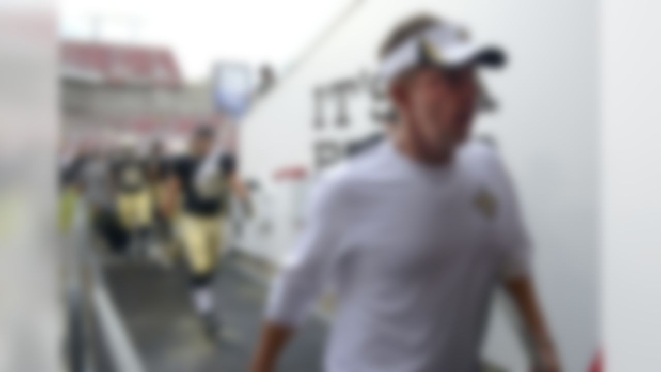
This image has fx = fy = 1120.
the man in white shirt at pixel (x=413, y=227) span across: 0.49 m
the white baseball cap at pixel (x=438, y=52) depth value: 2.37 m
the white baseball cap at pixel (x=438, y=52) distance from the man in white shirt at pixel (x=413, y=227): 0.38 m
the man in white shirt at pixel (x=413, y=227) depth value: 2.45 m
